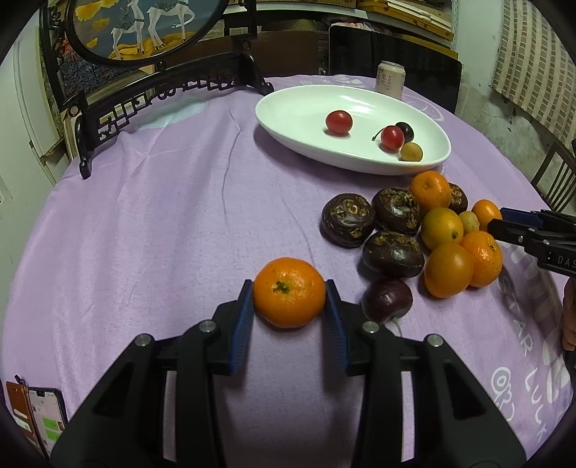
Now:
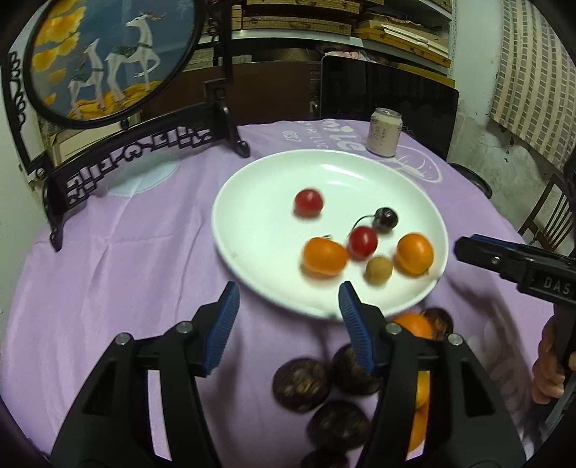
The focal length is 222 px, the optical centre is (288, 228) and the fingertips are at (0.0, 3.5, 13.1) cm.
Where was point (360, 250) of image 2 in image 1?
[391, 141]
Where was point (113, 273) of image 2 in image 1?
[154, 171]
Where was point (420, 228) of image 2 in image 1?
[430, 144]
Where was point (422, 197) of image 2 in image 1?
[430, 121]
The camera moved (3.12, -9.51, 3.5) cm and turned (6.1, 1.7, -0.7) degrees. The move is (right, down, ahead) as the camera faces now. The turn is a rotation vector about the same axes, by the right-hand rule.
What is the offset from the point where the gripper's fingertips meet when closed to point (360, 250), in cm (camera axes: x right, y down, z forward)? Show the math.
Match in image 1: (391, 141)
Lens distortion: too large to triangulate
Estimated depth: about 19.3 cm
Right of the camera: about 6.5 cm
Down from the camera: about 2.0 cm
Offset = (right, down, depth) - fingertips = (6.5, 2.0, 19.3) - (0.0, 3.5, 13.1) = (6.5, -1.5, 6.2) cm
If I closed now, would that point be between the fingertips? no
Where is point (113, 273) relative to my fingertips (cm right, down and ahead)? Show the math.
Match in image 1: (154, 171)
Lens distortion: too large to triangulate
Estimated depth: about 18.5 cm
Right of the camera: about -19.3 cm
Down from the camera: about 4.9 cm
Offset = (right, down, depth) - fingertips = (-19.3, 4.9, 18.5) - (0.0, 3.5, 13.1) = (-19.3, 1.4, 5.4) cm
If I closed now, would that point be between the fingertips? no
